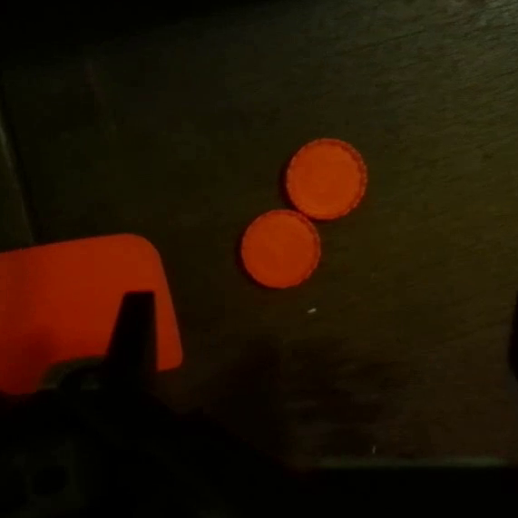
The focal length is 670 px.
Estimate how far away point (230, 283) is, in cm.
27.1
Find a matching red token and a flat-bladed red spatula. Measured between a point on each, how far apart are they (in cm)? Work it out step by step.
Matching red token: at (327, 178), depth ~ 26.2 cm
Flat-bladed red spatula: at (55, 306), depth ~ 26.5 cm
Difference in the image plane ~ 11.9 cm
Depth difference = 26.5 - 26.2 = 0.3 cm
Total distance = sqrt(difference in the image plane**2 + depth difference**2) = sqrt(11.9**2 + 0.3**2) = 11.9 cm
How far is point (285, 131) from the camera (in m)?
0.261
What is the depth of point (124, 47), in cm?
25.4
